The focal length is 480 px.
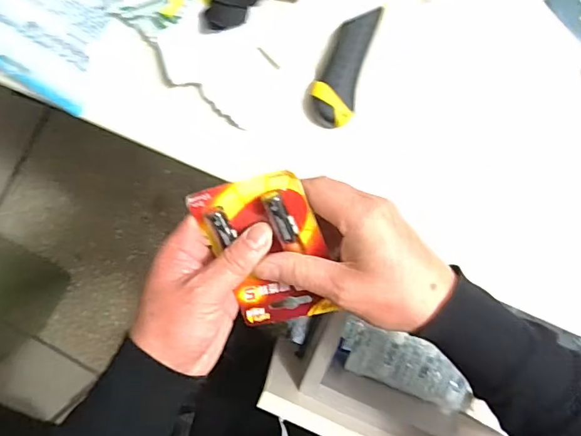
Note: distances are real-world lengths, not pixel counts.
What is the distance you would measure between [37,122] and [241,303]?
1.125 m

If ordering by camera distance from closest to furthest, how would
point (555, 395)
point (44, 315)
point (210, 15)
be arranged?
point (555, 395) → point (210, 15) → point (44, 315)

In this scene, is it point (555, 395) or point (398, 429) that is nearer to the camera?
point (555, 395)

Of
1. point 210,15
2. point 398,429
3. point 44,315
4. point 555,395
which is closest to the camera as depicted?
point 555,395

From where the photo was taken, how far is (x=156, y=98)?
0.432m

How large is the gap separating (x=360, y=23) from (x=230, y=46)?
11.1cm

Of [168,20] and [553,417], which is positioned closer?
[553,417]

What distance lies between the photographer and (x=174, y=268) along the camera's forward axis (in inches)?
12.61

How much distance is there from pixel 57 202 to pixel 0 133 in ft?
0.738

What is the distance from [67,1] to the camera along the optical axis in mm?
419

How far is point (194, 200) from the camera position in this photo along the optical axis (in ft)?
1.089

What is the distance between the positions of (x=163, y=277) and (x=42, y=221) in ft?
3.744

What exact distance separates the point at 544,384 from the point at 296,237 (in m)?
0.173

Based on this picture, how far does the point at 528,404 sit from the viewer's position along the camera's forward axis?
292 mm

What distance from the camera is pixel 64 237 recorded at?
51.80 inches

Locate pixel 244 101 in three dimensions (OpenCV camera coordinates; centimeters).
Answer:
(-4.0, -10.0, 41.4)

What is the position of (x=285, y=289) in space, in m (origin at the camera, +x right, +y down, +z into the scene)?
(-0.004, 0.053, 0.361)

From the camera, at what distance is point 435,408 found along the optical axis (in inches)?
23.15

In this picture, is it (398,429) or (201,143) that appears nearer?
(201,143)

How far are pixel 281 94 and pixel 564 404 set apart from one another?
0.303m

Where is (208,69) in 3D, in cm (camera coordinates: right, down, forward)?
(-7.1, -12.7, 41.2)

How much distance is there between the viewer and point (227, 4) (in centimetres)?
39.9

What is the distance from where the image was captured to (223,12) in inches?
15.80
